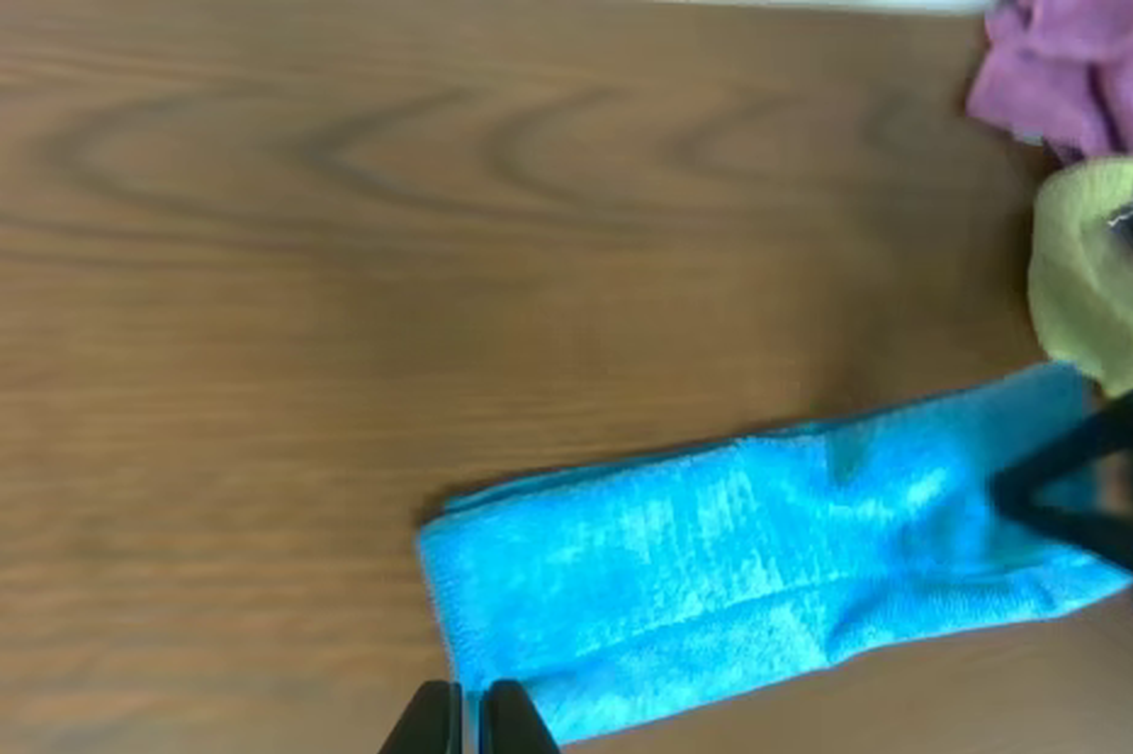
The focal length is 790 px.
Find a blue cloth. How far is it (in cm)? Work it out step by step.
Position in the image: (657, 582)
Opposite edges: (746, 439), (800, 671)
Apparent size = √((800 − 746)² + (671 − 439)²) = 238 px
Actual size ≈ 10.9 cm
Depth = focal length × actual size / apparent size = 790 × 10.9 / 238 = 36.2 cm
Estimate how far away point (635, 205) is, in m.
0.415
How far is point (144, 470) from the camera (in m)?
0.325
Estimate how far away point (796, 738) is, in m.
0.358
